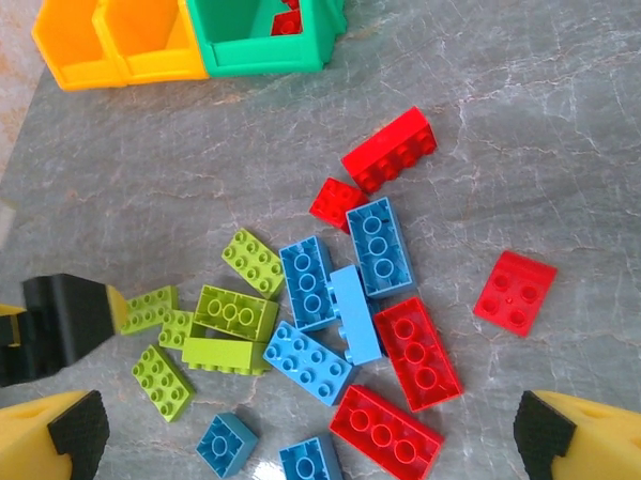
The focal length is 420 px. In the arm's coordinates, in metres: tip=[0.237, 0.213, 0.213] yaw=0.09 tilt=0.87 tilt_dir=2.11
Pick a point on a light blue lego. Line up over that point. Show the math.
Light blue lego: pixel (374, 225)
Spot straight below the gripper: (450, 392)
Offset right in the image ≈ -0.042 m
Offset up in the image ≈ 0.114 m
Image right, in the arm's axes = (cos(yaw), sin(yaw)) = (cos(0.09), sin(0.09)) = (0.996, 0.090)
Image up, in the arm's axes = (-sin(yaw), cos(yaw)) = (-0.090, 0.996)
Move = offset right × image right + offset up × image up = -0.042 × (0.996, 0.090) + 0.114 × (-0.090, 0.996) = (-0.052, 0.110) m
Goal = tip + move = (0.237, 0.213) + (-0.052, 0.110) = (0.185, 0.323) m
Distance to move = √((-0.052)² + 0.110²) = 0.122 m
Lined up before the move (within 0.02 m)? 0.122 ≥ 0.02, so no
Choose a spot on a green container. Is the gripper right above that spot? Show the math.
Green container: pixel (238, 45)
Spot straight below the gripper: (450, 392)
Offset right in the image ≈ -0.143 m
Offset up in the image ≈ 0.288 m
Image right, in the arm's axes = (cos(yaw), sin(yaw)) = (cos(0.09), sin(0.09)) = (0.996, 0.090)
Image up, in the arm's axes = (-sin(yaw), cos(yaw)) = (-0.090, 0.996)
Move = offset right × image right + offset up × image up = -0.143 × (0.996, 0.090) + 0.288 × (-0.090, 0.996) = (-0.168, 0.274) m
Goal = tip + move = (0.237, 0.213) + (-0.168, 0.274) = (0.069, 0.487) m
Distance to move = √((-0.168)² + 0.274²) = 0.321 m
Lined up (within 0.02 m)? 0.321 ≥ 0.02, so no
